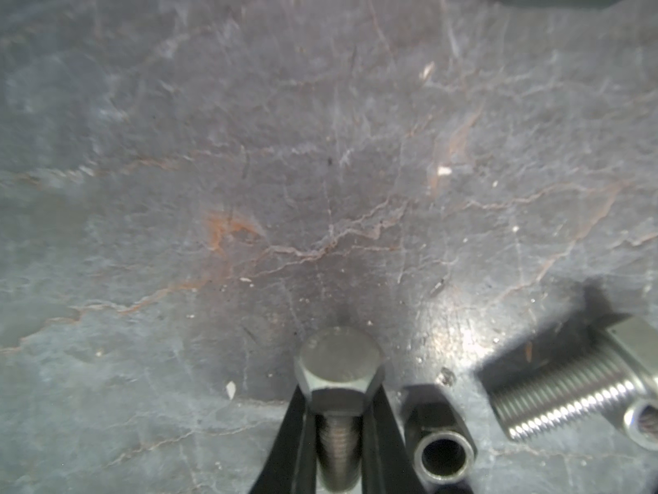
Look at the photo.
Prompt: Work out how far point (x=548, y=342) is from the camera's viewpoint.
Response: 9.4 centimeters.

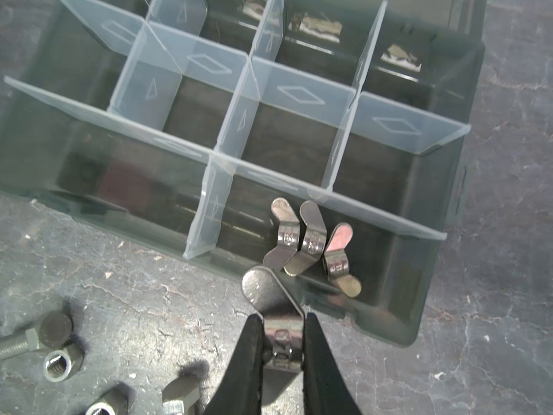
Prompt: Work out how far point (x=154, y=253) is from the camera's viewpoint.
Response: 19.7 centimeters.

